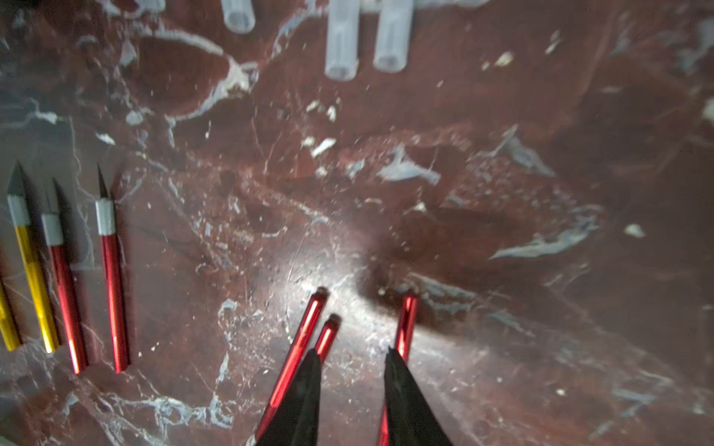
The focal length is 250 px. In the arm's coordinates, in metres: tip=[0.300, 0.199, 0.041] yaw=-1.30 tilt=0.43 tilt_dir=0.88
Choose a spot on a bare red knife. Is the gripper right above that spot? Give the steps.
Bare red knife: pixel (105, 205)
Where the gripper would land: (367, 320)
Gap right in the picture ≈ -0.171 m
Gap up in the picture ≈ 0.050 m
Picture right, in the arm's axes = (cos(yaw), sin(yaw)) = (cos(-1.30), sin(-1.30)) = (0.267, -0.964)
Picture up, in the arm's axes = (-sin(yaw), cos(yaw)) = (0.964, 0.267)
Move = gap right · picture right + gap up · picture up = -0.171 · (0.267, -0.964) + 0.050 · (0.964, 0.267) = (0.003, 0.178) m
New position = tip + move = (0.300, 0.199) + (0.003, 0.178) = (0.303, 0.377) m
Length of the move = √(0.003² + 0.178²) = 0.178 m
Lined up (within 0.02 m)? 0.178 ≥ 0.02, so no
